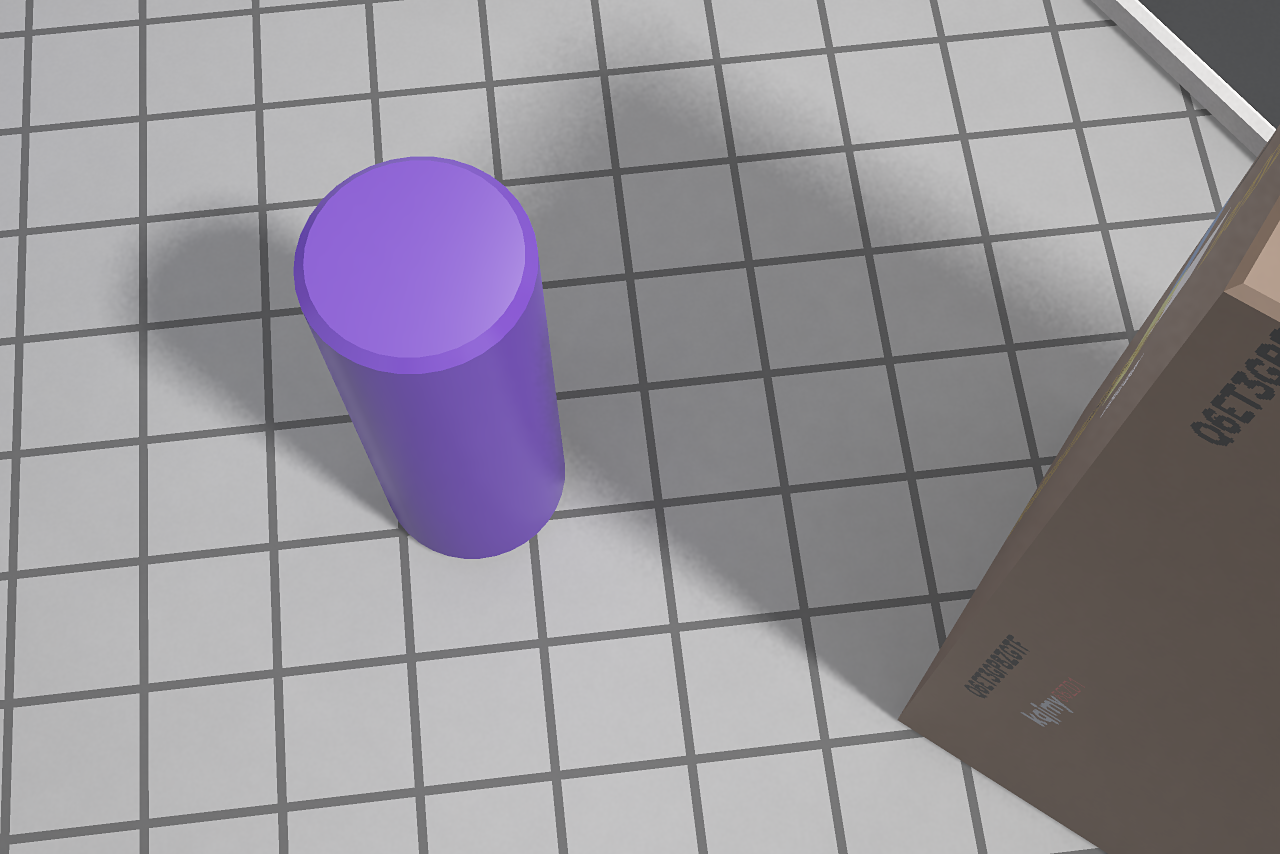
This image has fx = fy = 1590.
I'd like the distance from the camera to the cylinder @ (439, 348). A rough figure will do. Around 187 millimeters.
which of pixel (810, 374) and pixel (361, 368) does the camera see from farther away Pixel (810, 374) is farther.
Can you tell how far pixel (1151, 356) is from the camera? A rough figure will do. 153 millimeters.
What's the distance to pixel (279, 38) from the camera position? A rough figure will do. About 295 millimeters.
Estimate the true distance between pixel (1231, 130) and the cylinder @ (439, 348). A rough figure will do. Around 169 millimeters, point to point.
From pixel (940, 634), how far is pixel (810, 374)? A rough figure will do. Straight line: 49 millimeters.
Give me the depth of pixel (320, 363). A rough figure will do. Depth: 271 millimeters.
